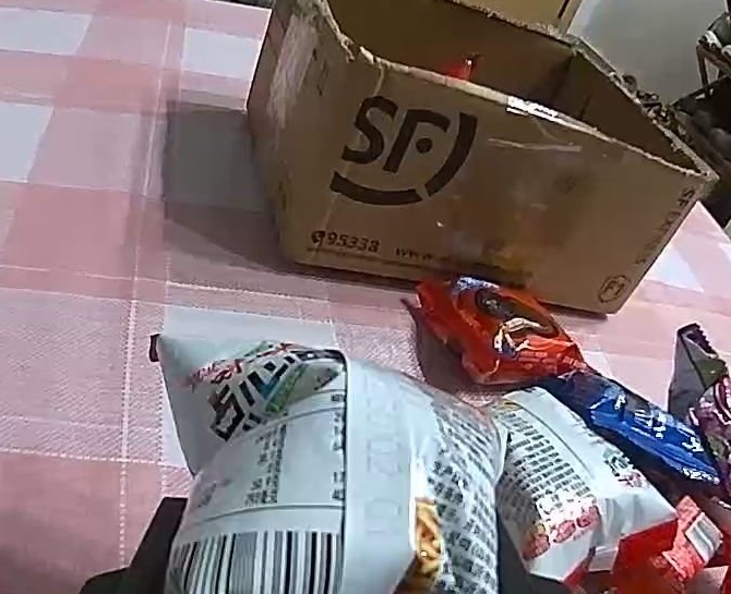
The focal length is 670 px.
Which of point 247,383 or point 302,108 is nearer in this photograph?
point 247,383

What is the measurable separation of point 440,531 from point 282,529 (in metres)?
0.023

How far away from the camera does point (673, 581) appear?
227mm

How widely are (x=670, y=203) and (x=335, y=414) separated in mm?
309

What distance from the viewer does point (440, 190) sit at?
0.318m

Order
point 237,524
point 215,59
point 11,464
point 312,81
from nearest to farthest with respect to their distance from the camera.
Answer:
point 237,524 < point 11,464 < point 312,81 < point 215,59

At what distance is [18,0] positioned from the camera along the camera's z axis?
1.538 ft

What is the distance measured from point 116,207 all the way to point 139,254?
3.7 cm

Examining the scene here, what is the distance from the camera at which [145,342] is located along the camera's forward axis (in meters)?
0.256

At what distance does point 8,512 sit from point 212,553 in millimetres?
134

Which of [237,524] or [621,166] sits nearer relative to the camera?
[237,524]

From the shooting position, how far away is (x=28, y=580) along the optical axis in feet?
0.554

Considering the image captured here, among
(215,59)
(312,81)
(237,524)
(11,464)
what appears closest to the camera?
(237,524)

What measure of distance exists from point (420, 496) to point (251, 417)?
0.108ft

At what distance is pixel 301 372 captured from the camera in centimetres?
11.2

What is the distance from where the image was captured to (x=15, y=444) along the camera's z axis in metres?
0.202

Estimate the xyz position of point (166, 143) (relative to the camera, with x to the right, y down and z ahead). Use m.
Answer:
(-0.114, -0.091, 0.371)

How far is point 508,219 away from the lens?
0.339 metres

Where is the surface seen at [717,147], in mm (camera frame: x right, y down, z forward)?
(1187, -524, 2005)

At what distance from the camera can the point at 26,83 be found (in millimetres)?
374

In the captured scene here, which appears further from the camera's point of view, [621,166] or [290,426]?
[621,166]

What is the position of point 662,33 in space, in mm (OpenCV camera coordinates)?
(1323, -1194, 2614)

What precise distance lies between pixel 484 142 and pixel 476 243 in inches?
2.33
